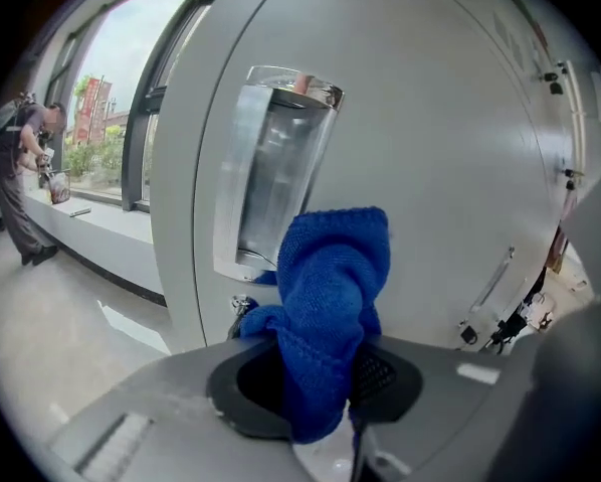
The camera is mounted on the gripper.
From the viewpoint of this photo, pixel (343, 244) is three inches away.
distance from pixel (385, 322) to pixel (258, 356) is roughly five inches
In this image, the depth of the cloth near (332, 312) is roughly three inches.
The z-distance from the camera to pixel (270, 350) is three inches.
